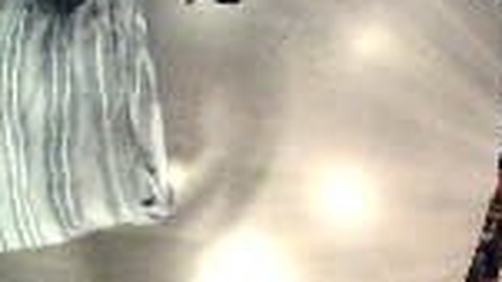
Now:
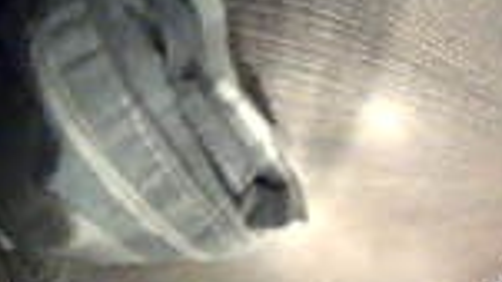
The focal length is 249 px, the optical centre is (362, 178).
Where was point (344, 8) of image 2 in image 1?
[187, 156]
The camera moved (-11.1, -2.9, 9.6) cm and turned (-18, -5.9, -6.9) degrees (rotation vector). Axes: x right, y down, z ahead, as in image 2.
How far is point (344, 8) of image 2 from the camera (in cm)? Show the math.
In image 1: (187, 156)
Lens distortion: too large to triangulate
Depth ≈ 7.8 cm
